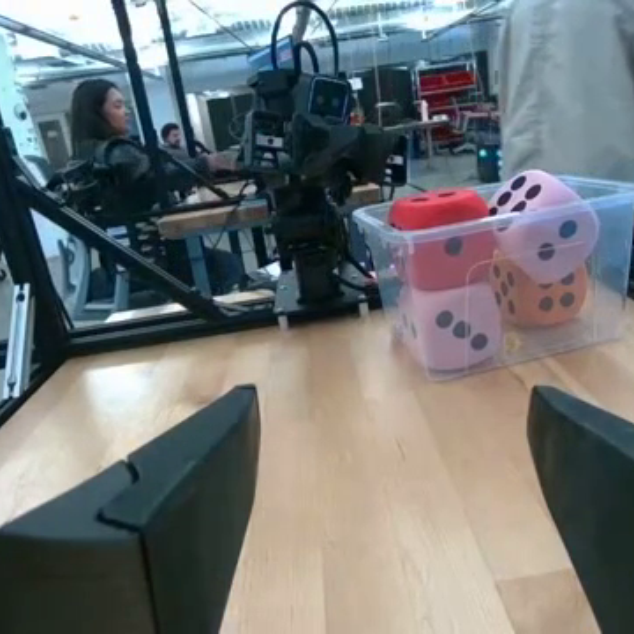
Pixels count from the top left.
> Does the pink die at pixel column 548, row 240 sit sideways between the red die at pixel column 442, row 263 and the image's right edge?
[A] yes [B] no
A
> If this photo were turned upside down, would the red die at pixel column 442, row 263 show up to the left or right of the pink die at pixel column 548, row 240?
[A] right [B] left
A
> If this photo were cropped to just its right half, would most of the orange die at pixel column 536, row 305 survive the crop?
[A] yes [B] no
A
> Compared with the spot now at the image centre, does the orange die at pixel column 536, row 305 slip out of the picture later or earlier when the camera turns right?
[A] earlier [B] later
B
